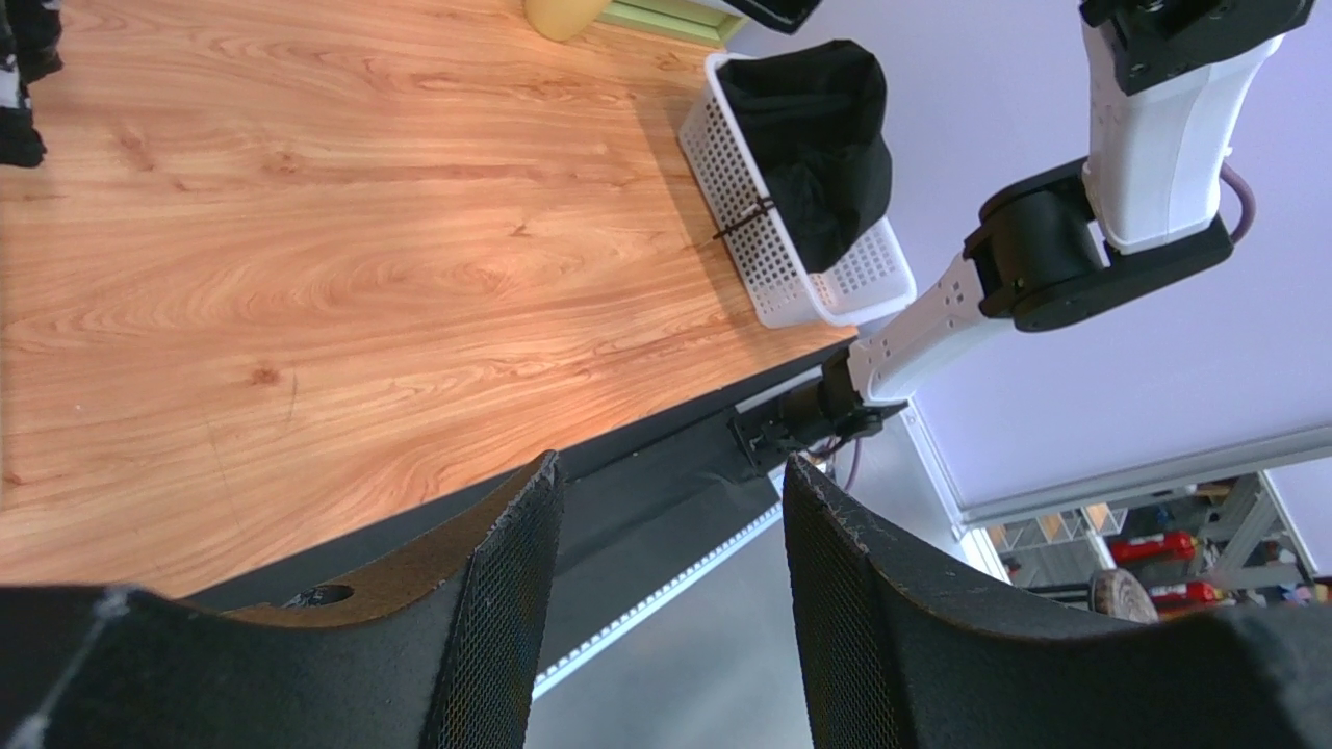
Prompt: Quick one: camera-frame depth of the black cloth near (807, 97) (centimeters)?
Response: About 75.7 cm.

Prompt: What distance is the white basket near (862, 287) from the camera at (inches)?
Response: About 39.0 in.

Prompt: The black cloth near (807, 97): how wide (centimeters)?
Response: About 14.6 cm.

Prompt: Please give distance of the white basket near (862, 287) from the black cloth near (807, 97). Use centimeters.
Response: About 32.2 cm.

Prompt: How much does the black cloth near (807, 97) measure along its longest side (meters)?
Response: About 0.215 m.

